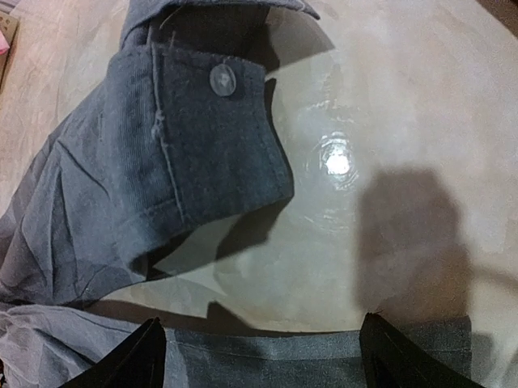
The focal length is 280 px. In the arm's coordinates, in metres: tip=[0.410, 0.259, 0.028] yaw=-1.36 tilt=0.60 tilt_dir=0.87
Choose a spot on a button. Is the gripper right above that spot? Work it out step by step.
Button: pixel (222, 74)
Spot straight below the gripper: (279, 317)
Gap right in the picture ≈ -0.009 m
Gap up in the picture ≈ 0.094 m
Picture right, in the arm's axes = (cos(yaw), sin(yaw)) = (cos(-1.36), sin(-1.36)) = (0.209, -0.978)
Picture up, in the arm's axes = (-sin(yaw), cos(yaw)) = (0.978, 0.209)
Move = gap right × picture right + gap up × picture up = -0.009 × (0.209, -0.978) + 0.094 × (0.978, 0.209) = (0.090, 0.028) m
Goal = tip + move = (0.410, 0.259) + (0.090, 0.028) = (0.500, 0.287) m
Length of the move = √(0.090² + 0.028²) = 0.094 m
Lined up (within 0.02 m)? 0.094 ≥ 0.02, so no
